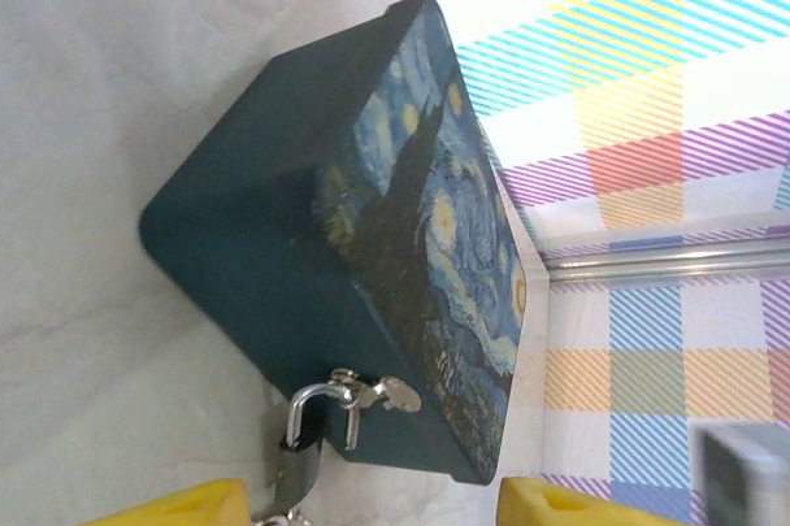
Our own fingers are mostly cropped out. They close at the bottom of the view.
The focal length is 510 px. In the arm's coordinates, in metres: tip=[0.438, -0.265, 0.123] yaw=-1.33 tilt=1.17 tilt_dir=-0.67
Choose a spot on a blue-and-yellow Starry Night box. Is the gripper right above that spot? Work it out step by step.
Blue-and-yellow Starry Night box: at (333, 226)
Where the gripper would land: (55, 467)
Offset right in the picture ≈ 0.019 m
Offset up in the picture ≈ 0.061 m
Picture right, in the arm's axes = (cos(yaw), sin(yaw)) = (cos(-1.33), sin(-1.33)) = (0.238, -0.971)
Picture up, in the arm's axes = (-sin(yaw), cos(yaw)) = (0.971, 0.238)
Move = offset right * picture right + offset up * picture up = 0.019 * (0.238, -0.971) + 0.061 * (0.971, 0.238) = (0.064, -0.004) m
New position = tip + move = (0.438, -0.265) + (0.064, -0.004) = (0.502, -0.269) m
Length of the move = sqrt(0.064^2 + (-0.004)^2) = 0.064 m
Lined up (within 0.02 m)? 0.064 >= 0.02, so no
